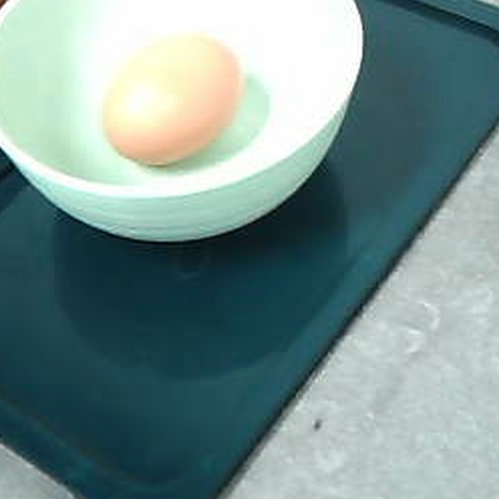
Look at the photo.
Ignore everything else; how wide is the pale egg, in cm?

5.6 centimetres

